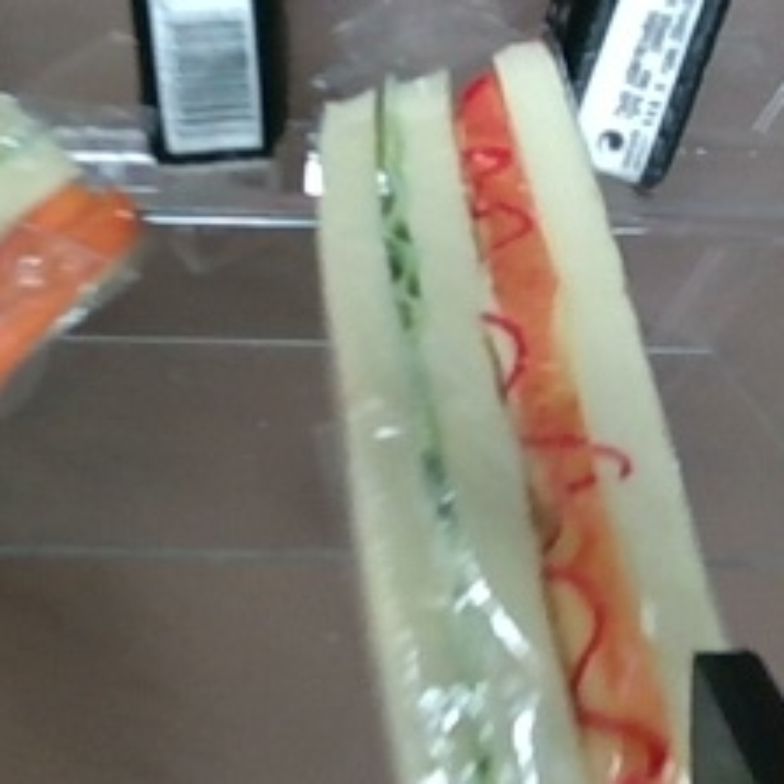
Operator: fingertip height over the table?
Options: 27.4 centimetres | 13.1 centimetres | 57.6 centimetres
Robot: 27.4 centimetres
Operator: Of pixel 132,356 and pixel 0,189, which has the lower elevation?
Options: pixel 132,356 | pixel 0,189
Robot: pixel 132,356
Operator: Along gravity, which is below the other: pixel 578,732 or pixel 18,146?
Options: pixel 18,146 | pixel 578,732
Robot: pixel 18,146
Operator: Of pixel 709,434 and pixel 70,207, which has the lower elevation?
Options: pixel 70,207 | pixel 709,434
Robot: pixel 709,434
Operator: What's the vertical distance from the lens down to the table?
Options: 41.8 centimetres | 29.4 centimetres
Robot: 41.8 centimetres
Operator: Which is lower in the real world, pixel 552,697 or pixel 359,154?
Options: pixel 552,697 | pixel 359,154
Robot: pixel 359,154
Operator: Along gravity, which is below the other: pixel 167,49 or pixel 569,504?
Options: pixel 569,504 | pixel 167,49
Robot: pixel 167,49
